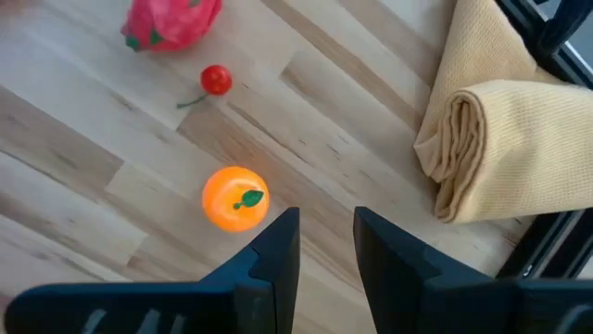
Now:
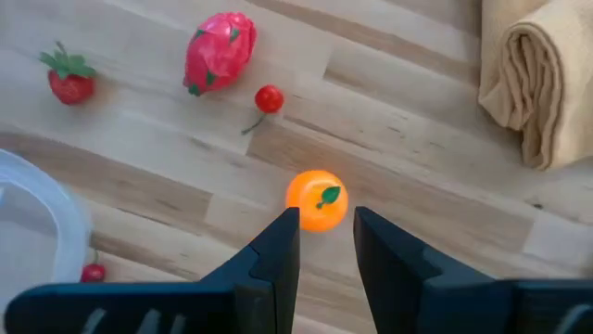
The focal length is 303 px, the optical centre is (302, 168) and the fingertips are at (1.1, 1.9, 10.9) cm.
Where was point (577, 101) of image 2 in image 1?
[488, 174]
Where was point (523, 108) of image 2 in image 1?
[447, 164]
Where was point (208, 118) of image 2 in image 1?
[143, 78]
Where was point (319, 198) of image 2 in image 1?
[239, 198]
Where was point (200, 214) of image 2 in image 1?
[104, 180]
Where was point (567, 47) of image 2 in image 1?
[494, 127]
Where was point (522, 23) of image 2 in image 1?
[467, 91]
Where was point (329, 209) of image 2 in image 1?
[245, 212]
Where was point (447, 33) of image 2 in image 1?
[407, 76]
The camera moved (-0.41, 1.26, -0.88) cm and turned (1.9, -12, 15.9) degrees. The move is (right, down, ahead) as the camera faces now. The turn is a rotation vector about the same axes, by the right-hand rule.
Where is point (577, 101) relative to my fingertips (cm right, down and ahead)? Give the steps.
Match in image 1: (488, 174)
Lens distortion: small
Without the rotation = (488, 174) rotated by (-1.9, 12, -15.9) degrees = (583, 116)
Disparity in y = 116 - 101 = 15 px
Pixels from centre = 116 - 168 = -52 px
Depth = (focal length * move down - pixels from centre * move ahead) / disparity = (303 * 1.26 - (-52) * (-0.88)) / 15 = (381.78 - 45.76) / 15 = 336.02 / 15 = 22.4 cm
Right of the camera ≈ 20.6 cm
Down from the camera ≈ -5.0 cm
Offset = (right, down, depth) - fingertips = (20.6, -5.0, 22.4) - (1.1, 1.9, 10.9) = (19.5, -6.9, 11.5) cm
Between the fingers? no
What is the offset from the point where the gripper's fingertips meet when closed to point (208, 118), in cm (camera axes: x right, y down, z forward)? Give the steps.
Match in image 1: (143, 78)
Lens distortion: small
Without the rotation = (143, 78) rotated by (-1.9, 12, -15.9) degrees = (202, 130)
Disparity in y = 130 - 118 = 12 px
Pixels from centre = 130 - 168 = -38 px
Depth = (focal length * move down - pixels from centre * move ahead) / disparity = (303 * 1.26 - (-38) * (-0.88)) / 12 = (381.78 - 33.44) / 12 = 348.34 / 12 = 29.0 cm
Right of the camera = (x - centre x) * depth / focal length = (208 - 302) * 29.0 / 303 = -9.0 cm
Down from the camera = (y - centre y) * depth / focal length = (118 - 168) * 29.0 / 303 = -4.8 cm
Offset = (right, down, depth) - fingertips = (-9.0, -4.8, 29.0) - (1.1, 1.9, 10.9) = (-10.1, -6.7, 18.1) cm
Between the fingers? no
